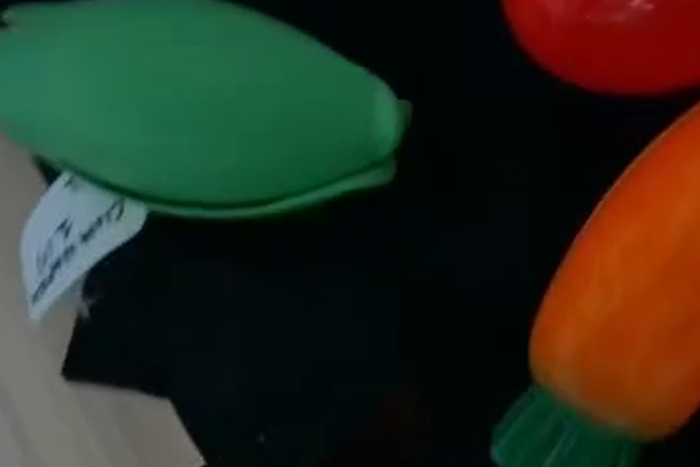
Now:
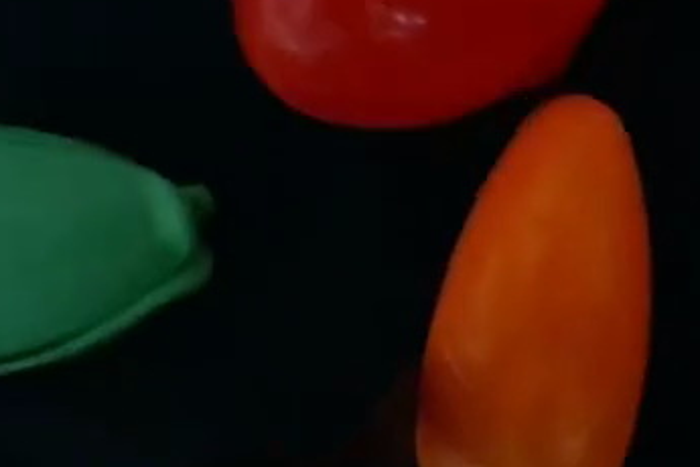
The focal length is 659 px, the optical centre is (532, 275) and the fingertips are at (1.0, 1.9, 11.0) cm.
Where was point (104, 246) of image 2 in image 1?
[315, 132]
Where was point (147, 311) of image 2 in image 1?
[333, 195]
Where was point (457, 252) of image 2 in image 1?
[610, 193]
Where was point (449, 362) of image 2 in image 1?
[582, 280]
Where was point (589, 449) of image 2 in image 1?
[684, 375]
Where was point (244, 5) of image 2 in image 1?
out of view
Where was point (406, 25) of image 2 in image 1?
[638, 7]
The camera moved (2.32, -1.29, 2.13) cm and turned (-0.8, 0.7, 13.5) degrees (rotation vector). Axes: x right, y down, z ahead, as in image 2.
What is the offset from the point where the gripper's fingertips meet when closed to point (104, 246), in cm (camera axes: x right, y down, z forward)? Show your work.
Same point in image 1: (315, 132)
Lens distortion: small
Corrected for the turn = (315, 132) rotated by (0.8, -0.7, -13.5) degrees = (277, 178)
Disparity in x = 277 - 104 = 173 px
Pixels from centre = 277 - 532 = -255 px
Depth = (focal length * move right - pixels from centre * move ahead) / disparity = (659 * 2.32 - (-255) * 2.13) / 173 = (1528.88 - (-543.15)) / 173 = 2072.03 / 173 = 12.0 cm
Right of the camera = (x - centre x) * depth / focal length = (104 - 532) * 12.0 / 659 = -7.8 cm
Down from the camera = (y - centre y) * depth / focal length = (246 - 275) * 12.0 / 659 = -0.5 cm
Offset = (right, down, depth) - fingertips = (-7.8, -0.5, 12.0) - (1.0, 1.9, 11.0) = (-8.8, -2.4, 1.0) cm
Between the fingers? no
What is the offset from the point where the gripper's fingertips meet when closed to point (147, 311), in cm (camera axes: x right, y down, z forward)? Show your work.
Same point in image 1: (333, 195)
Lens distortion: small
Corrected for the turn = (333, 195) rotated by (0.8, -0.7, -13.5) degrees = (310, 235)
Disparity in x = 310 - 147 = 163 px
Pixels from centre = 310 - 532 = -222 px
Depth = (focal length * move right - pixels from centre * move ahead) / disparity = (659 * 2.32 - (-222) * 2.13) / 163 = (1528.88 - (-472.86)) / 163 = 2001.74 / 163 = 12.3 cm
Right of the camera = (x - centre x) * depth / focal length = (147 - 532) * 12.3 / 659 = -7.2 cm
Down from the camera = (y - centre y) * depth / focal length = (311 - 275) * 12.3 / 659 = 0.7 cm
Offset = (right, down, depth) - fingertips = (-7.2, 0.7, 12.3) - (1.0, 1.9, 11.0) = (-8.2, -1.2, 1.3) cm
Between the fingers? no
